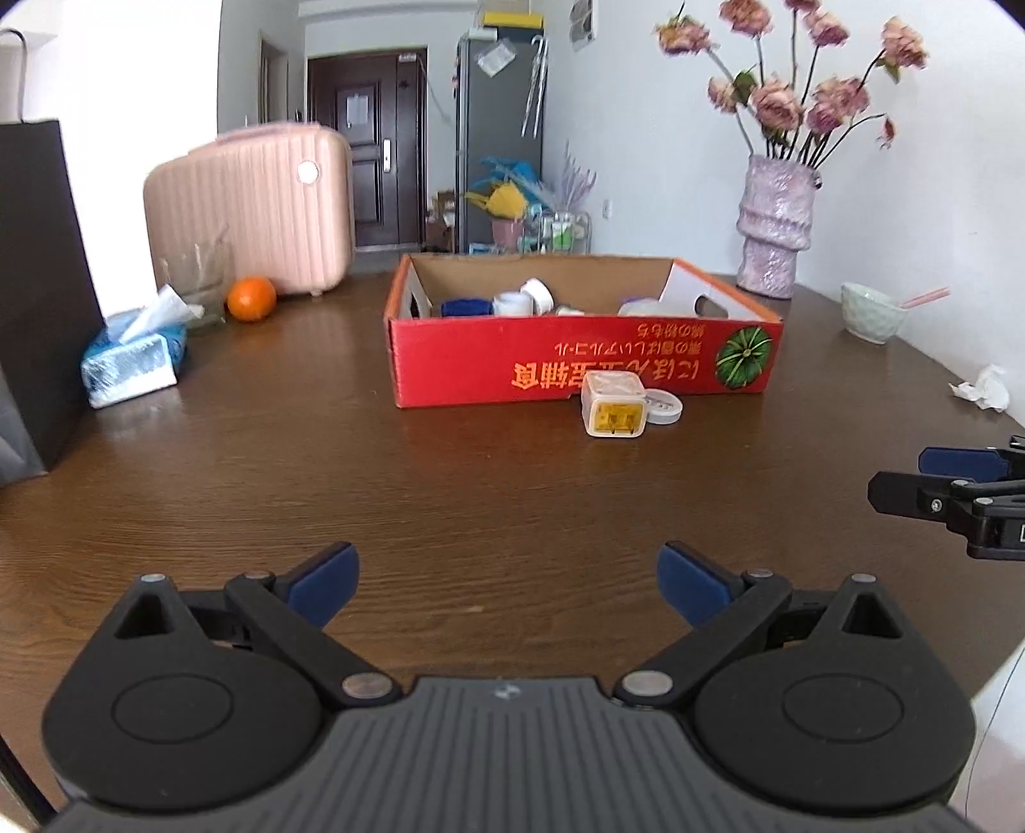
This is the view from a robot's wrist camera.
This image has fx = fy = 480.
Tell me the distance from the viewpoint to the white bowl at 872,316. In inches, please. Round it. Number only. 21
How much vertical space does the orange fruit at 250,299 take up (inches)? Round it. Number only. 2
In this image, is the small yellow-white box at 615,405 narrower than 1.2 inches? No.
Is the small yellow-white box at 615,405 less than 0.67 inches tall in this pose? No.
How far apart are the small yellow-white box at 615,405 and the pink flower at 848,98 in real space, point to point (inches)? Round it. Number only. 25
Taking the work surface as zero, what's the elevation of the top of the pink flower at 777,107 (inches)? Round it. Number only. 13
